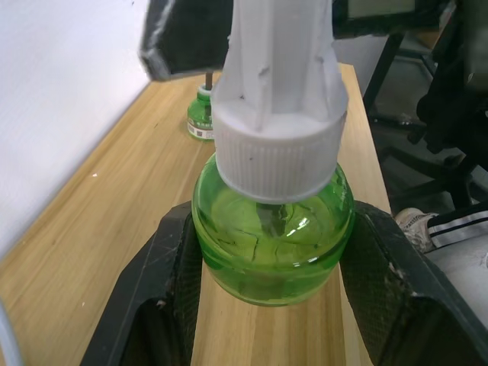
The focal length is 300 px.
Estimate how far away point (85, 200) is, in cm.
23.2
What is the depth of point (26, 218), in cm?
21.0
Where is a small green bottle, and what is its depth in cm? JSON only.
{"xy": [270, 236], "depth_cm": 6.9}
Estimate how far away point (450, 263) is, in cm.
28.2
